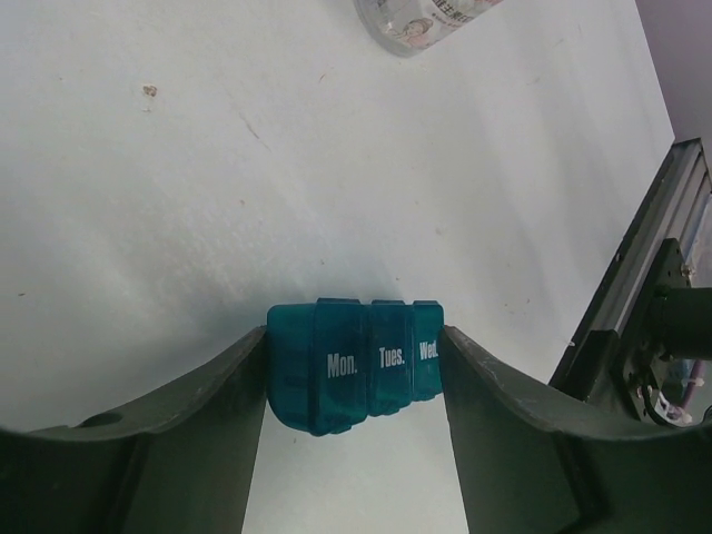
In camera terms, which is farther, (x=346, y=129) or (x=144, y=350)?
(x=346, y=129)

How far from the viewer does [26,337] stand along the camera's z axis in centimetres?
11.8

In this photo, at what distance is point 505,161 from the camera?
0.275m

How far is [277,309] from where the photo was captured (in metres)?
0.141

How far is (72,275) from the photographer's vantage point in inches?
4.95

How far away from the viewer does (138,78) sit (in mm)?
142

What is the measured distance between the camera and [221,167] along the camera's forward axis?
15.7 cm

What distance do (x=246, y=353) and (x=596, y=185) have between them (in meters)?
0.347

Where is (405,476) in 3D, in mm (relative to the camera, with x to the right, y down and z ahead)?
(21, 96, 201)

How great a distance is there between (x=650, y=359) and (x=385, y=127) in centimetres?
31.3

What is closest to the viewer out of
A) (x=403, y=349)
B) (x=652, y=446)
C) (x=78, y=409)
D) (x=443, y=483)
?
(x=652, y=446)

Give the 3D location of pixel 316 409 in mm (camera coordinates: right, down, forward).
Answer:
(-13, 41, 129)

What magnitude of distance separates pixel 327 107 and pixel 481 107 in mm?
117

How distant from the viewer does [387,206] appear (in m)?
0.207

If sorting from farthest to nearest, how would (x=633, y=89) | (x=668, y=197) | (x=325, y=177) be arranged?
(x=668, y=197)
(x=633, y=89)
(x=325, y=177)

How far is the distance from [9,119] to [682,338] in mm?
453

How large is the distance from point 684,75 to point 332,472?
2.062 ft

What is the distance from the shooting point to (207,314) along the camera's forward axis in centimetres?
15.0

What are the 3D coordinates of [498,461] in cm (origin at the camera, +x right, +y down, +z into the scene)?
(2.6, 3.6, 8.2)

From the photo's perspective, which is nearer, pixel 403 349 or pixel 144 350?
pixel 144 350

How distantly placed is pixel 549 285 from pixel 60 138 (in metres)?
0.281

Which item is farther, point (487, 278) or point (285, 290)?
point (487, 278)

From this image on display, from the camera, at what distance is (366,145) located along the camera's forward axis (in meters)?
0.202
